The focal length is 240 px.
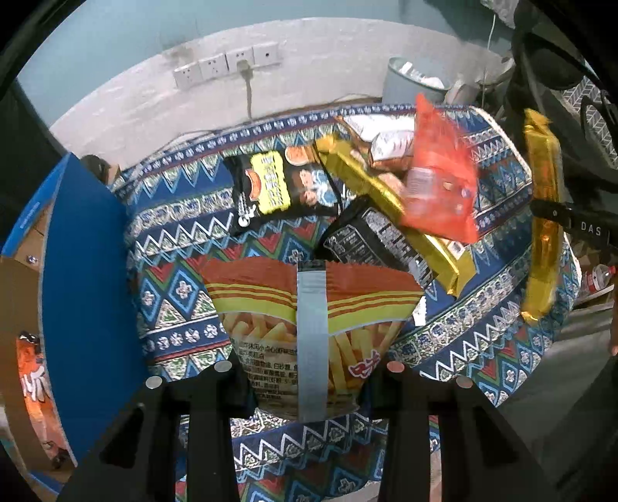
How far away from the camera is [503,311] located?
0.188 metres

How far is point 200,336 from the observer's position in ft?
0.569

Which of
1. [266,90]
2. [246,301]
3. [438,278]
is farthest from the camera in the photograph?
[266,90]

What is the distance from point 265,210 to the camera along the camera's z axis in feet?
0.663

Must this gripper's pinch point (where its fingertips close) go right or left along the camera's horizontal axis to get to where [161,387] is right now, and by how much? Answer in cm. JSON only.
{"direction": "left", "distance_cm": 5.0}

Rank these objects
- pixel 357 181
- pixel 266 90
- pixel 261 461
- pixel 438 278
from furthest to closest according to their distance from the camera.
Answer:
pixel 266 90 → pixel 357 181 → pixel 438 278 → pixel 261 461

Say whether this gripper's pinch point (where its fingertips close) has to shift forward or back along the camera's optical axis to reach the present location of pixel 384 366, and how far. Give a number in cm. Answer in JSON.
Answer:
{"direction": "back", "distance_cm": 5.1}

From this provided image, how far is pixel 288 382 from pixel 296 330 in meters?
0.019

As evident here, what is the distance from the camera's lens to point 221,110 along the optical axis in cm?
66.7

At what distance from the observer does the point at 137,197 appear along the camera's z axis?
21.3 cm

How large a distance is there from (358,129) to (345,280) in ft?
0.604

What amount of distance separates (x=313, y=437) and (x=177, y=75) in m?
0.872

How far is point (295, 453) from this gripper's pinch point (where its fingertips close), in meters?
0.116

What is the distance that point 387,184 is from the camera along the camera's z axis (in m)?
0.213

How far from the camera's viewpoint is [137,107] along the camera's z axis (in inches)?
19.49

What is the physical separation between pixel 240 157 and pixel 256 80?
642mm

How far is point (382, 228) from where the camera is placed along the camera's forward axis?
202 mm

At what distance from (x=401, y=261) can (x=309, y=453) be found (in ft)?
0.575

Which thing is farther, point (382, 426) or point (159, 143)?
point (159, 143)

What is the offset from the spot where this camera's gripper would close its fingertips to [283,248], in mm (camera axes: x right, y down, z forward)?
(-22, -45, 86)

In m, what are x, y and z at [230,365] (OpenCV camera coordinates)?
(-0.029, 0.040, 0.080)

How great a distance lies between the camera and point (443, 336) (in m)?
0.184

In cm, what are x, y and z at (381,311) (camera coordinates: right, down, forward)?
(2.5, 1.7, 7.4)

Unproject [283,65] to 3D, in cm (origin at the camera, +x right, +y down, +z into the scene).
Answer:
(-7.8, -64.1, 58.3)

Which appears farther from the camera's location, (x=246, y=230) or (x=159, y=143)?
(x=159, y=143)

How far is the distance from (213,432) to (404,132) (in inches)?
9.93

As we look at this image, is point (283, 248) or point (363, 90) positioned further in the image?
point (363, 90)
